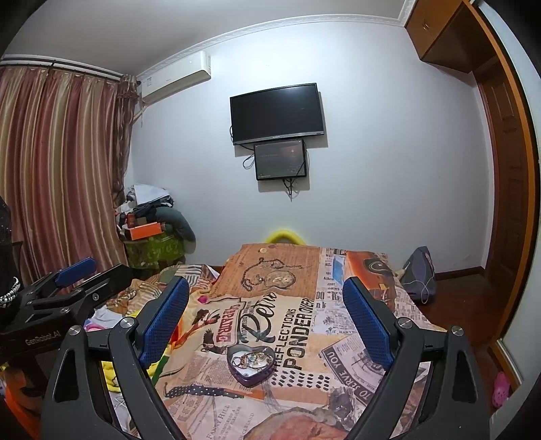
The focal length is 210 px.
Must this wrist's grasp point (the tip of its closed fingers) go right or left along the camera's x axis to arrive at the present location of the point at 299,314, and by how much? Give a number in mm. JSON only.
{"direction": "right", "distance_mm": 96}

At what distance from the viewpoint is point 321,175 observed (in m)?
1.563

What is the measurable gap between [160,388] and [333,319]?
0.512 m

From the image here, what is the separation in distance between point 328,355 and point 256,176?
1435mm

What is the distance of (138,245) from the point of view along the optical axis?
64.02 inches

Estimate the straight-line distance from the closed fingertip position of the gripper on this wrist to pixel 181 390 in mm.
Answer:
394

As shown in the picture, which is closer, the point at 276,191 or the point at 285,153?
the point at 285,153

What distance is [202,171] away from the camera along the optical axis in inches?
72.19

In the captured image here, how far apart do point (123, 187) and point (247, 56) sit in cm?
191.5

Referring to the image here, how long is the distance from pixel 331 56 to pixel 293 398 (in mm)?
2103

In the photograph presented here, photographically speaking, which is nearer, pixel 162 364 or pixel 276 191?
pixel 162 364

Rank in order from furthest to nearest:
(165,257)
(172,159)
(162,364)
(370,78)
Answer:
(172,159) > (165,257) > (370,78) > (162,364)

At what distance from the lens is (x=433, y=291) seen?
1.126m

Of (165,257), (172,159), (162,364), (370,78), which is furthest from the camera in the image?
(172,159)

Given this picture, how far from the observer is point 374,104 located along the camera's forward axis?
1311 mm

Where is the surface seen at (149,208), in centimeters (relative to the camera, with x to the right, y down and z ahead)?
(-101.6, -13.8, 165.2)

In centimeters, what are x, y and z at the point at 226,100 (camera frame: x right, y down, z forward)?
(-34.0, -111.9, 163.3)

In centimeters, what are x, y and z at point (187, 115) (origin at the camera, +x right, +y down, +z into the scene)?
(-75.9, -107.3, 176.8)

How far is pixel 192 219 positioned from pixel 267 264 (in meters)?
1.267

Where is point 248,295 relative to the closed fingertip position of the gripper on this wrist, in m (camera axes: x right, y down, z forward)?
(-0.059, 0.234, 0.635)

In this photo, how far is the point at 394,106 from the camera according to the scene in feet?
4.145

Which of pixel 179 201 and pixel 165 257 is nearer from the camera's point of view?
pixel 165 257

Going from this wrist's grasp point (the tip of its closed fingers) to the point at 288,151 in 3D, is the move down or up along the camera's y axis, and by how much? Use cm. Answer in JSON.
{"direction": "up", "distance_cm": 59.0}

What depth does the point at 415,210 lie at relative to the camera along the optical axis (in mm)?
1392

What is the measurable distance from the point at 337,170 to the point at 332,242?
0.580 m

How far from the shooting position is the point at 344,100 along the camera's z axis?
1377 millimetres

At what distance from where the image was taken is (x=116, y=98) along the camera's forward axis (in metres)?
1.663
